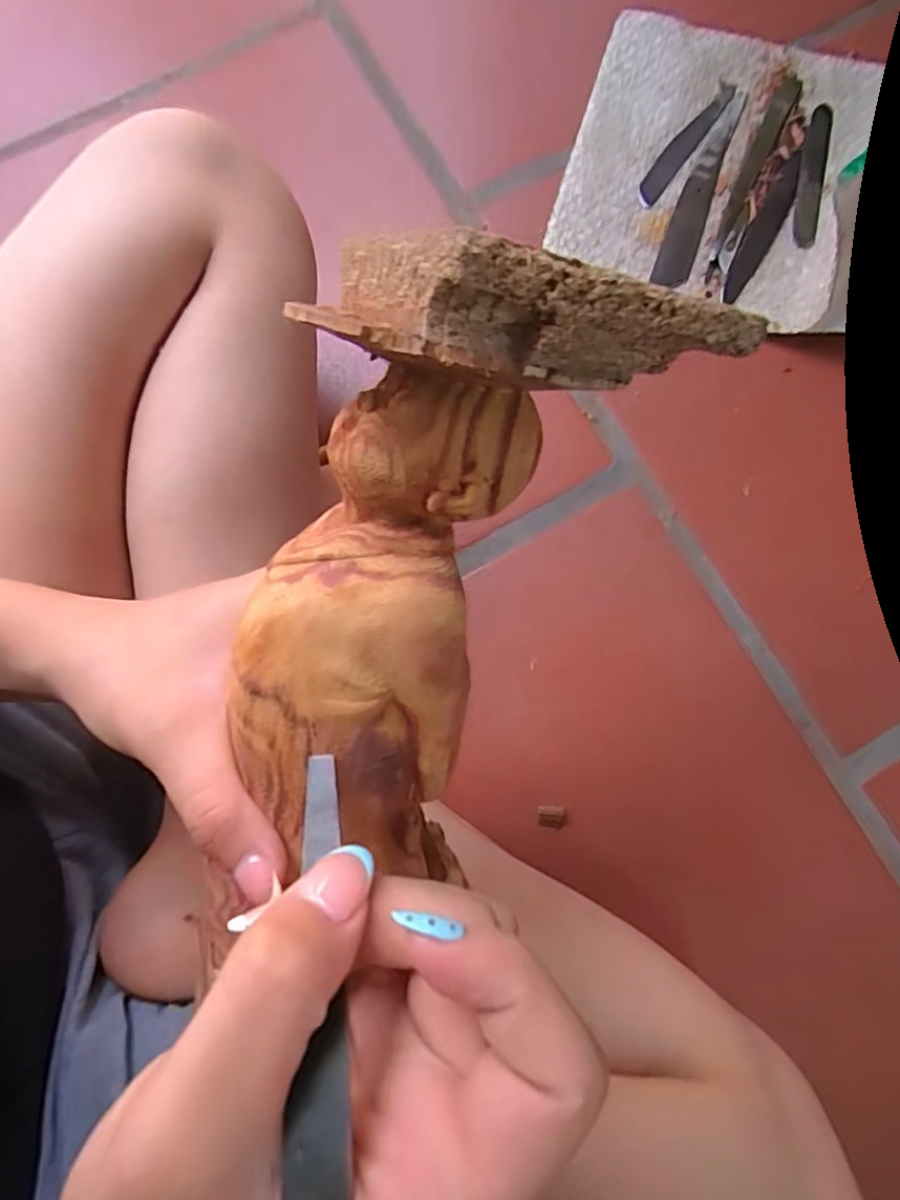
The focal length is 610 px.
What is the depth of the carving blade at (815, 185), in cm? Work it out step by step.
Edge pixels: (821, 104), (801, 249)
True span ≈ 12.0 cm
Span in pixels = √((821 - 801)² + (249 - 104)²) = 146 px
Distance from the camera = focal length · true span / span in pixels = 610 · 12.0 / 146 = 50.1 cm
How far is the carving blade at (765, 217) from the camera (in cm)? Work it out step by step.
Edge pixels: (800, 161), (723, 301)
True span ≈ 12.8 cm
Span in pixels = √((800 - 723)² + (301 - 161)²) = 160 px
Distance from the camera = focal length · true span / span in pixels = 610 · 12.8 / 160 = 48.8 cm
